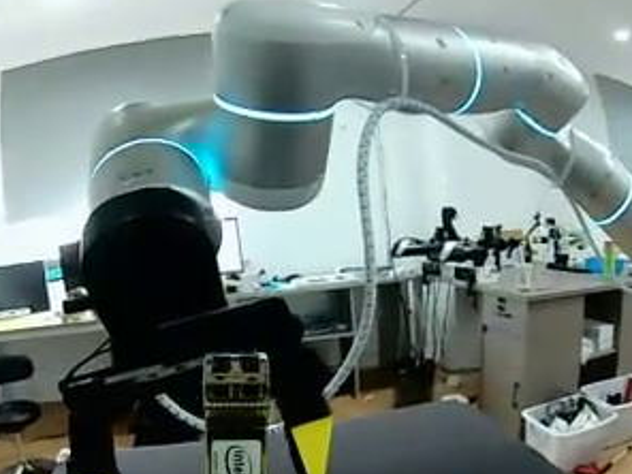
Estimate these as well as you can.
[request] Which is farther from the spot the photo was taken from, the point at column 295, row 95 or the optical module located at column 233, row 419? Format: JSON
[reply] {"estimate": "point at column 295, row 95"}
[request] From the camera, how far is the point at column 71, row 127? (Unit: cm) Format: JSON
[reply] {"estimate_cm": 273.6}
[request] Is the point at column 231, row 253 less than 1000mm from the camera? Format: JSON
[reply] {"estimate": false}
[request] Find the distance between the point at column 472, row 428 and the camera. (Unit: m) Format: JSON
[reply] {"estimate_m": 0.621}
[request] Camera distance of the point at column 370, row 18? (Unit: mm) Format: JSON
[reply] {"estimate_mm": 344}
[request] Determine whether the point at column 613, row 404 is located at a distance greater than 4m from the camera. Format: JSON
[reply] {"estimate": false}
